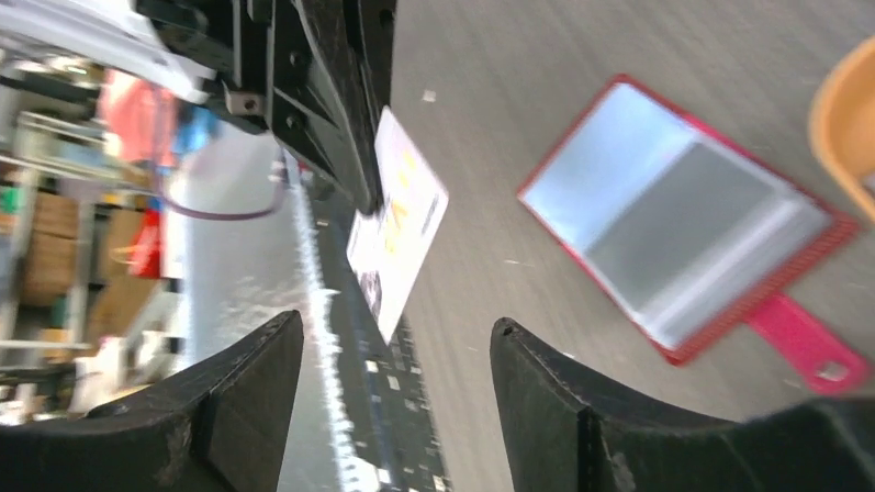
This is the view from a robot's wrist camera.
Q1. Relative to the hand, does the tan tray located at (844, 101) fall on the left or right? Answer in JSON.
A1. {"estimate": "right"}

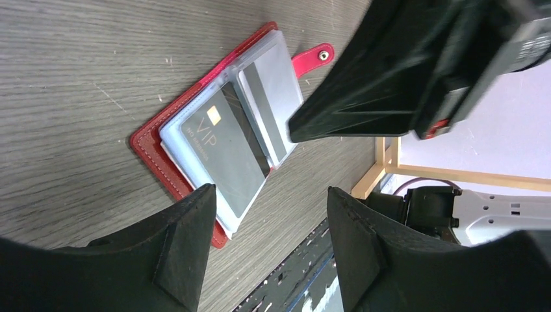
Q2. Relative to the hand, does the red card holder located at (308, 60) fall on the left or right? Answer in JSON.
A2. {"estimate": "right"}

